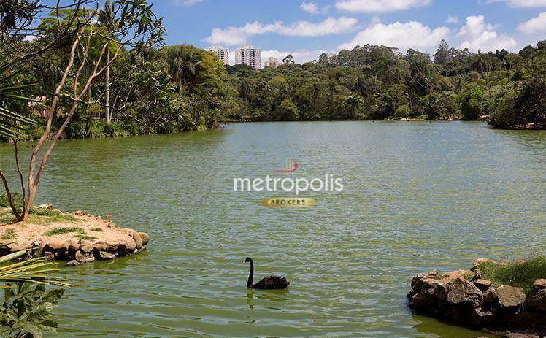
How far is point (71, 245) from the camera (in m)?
9.92
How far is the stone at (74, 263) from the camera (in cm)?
952.3
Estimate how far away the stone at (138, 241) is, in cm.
1057.0
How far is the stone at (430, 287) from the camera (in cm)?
735.5
